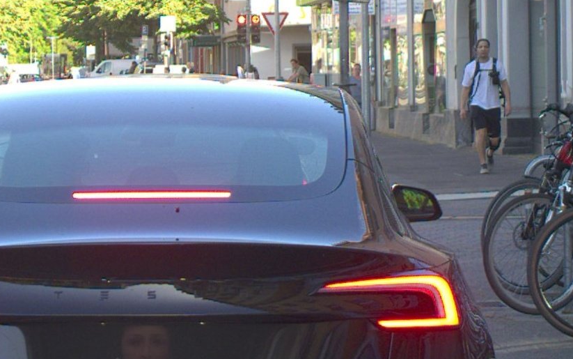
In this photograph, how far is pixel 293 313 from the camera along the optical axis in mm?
5701

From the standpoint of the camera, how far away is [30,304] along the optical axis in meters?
5.69

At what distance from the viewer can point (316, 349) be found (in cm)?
590

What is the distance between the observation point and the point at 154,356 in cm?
576

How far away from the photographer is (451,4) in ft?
153

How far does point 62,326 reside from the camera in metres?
5.66

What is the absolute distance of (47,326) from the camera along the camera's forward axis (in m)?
5.74
